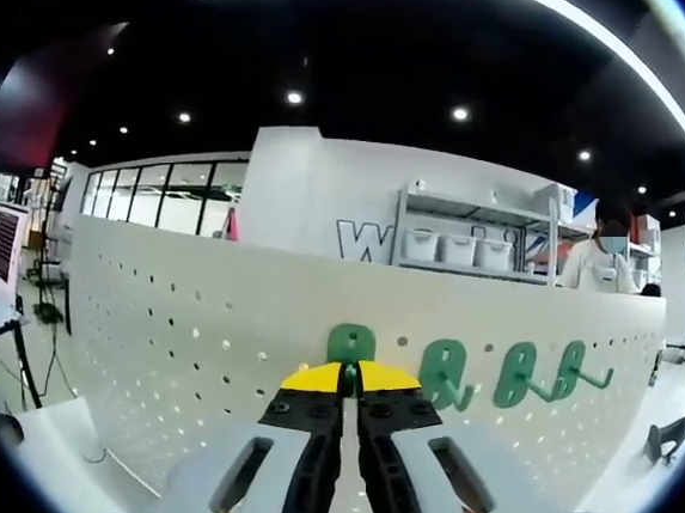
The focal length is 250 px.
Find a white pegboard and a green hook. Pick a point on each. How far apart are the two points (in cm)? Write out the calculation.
White pegboard: at (179, 321), depth ≈ 13.9 cm
Green hook: at (349, 342), depth ≈ 12.7 cm
Difference across the image ≈ 11.6 cm
Depth difference = 13.9 - 12.7 = 1.2 cm
Total distance = √(difference across the image² + depth difference²) = √(11.6² + 1.2²) = 11.7 cm
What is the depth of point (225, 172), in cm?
331.6
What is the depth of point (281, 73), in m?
2.146
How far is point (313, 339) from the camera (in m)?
0.129
